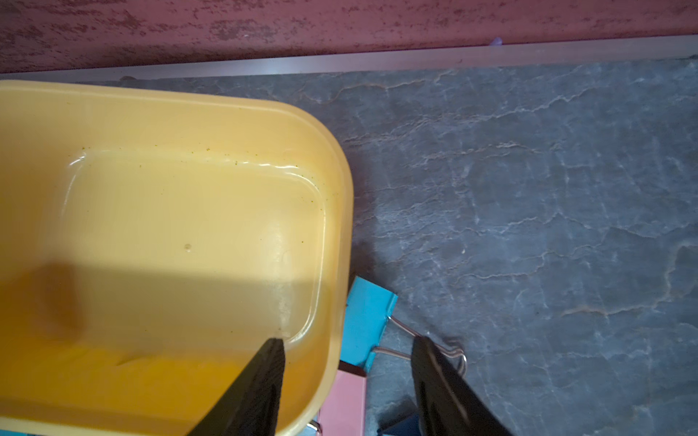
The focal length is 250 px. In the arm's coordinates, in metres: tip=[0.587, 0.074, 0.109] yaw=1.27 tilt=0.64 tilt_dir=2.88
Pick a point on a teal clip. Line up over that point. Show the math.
Teal clip: pixel (369, 321)
Spot straight below the gripper: (348, 315)
Error right in the image ≈ 0.015 m
Error up in the image ≈ -0.004 m
Image right, in the arm's axes = (cos(yaw), sin(yaw)) = (cos(1.27), sin(1.27)) = (0.296, 0.955)
Image up, in the arm's axes = (-sin(yaw), cos(yaw)) = (-0.955, 0.296)
Move = error right · image right + error up · image up = 0.015 · (0.296, 0.955) + (-0.004) · (-0.955, 0.296) = (0.008, 0.013) m
New position = tip + move = (0.587, 0.074) + (0.008, 0.013) = (0.595, 0.087) m
Length of the move = √(0.008² + 0.013²) = 0.015 m
Lined up already (within 0.02 m)? 0.015 < 0.02, so yes
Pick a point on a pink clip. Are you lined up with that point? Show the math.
Pink clip: pixel (346, 399)
Spot straight below the gripper: (348, 315)
Error right in the image ≈ 0.000 m
Error up in the image ≈ -0.049 m
Image right, in the arm's axes = (cos(yaw), sin(yaw)) = (cos(1.27), sin(1.27)) = (0.296, 0.955)
Image up, in the arm's axes = (-sin(yaw), cos(yaw)) = (-0.955, 0.296)
Move = error right · image right + error up · image up = 0.000 · (0.296, 0.955) + (-0.049) · (-0.955, 0.296) = (0.047, -0.015) m
New position = tip + move = (0.587, 0.074) + (0.047, -0.015) = (0.634, 0.059) m
Length of the move = √(0.047² + (-0.015)²) = 0.049 m
Lined up (within 0.02 m)? 0.049 ≥ 0.02, so no
